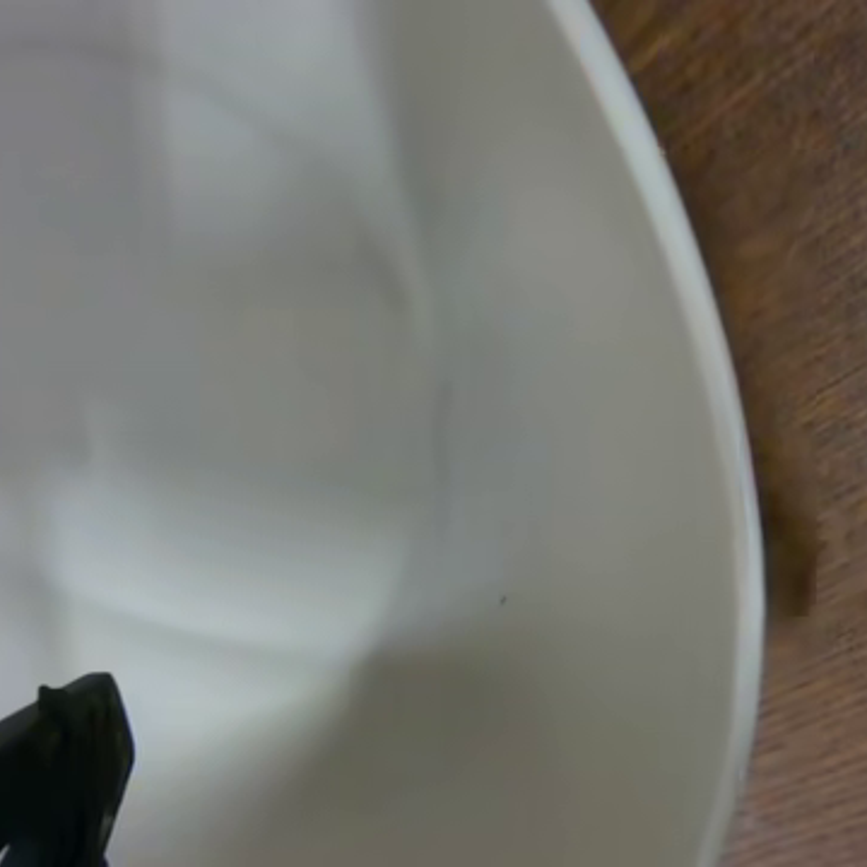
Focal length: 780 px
<question>My fingers vs the bowl seen at (220, 362): how far apart, left to right?
A) left: 4 centimetres
B) right: 4 centimetres</question>
<answer>A)</answer>
<question>How far does the TCP still need to travel forward to reach the level of the bowl seen at (220, 362)?
A) 7 centimetres
B) 5 centimetres</question>
<answer>B)</answer>
<question>In the eye-in-hand camera, how far vertically is the bowl seen at (220, 362) from the gripper's approach line?
A) down: 3 centimetres
B) up: 3 centimetres</question>
<answer>B)</answer>
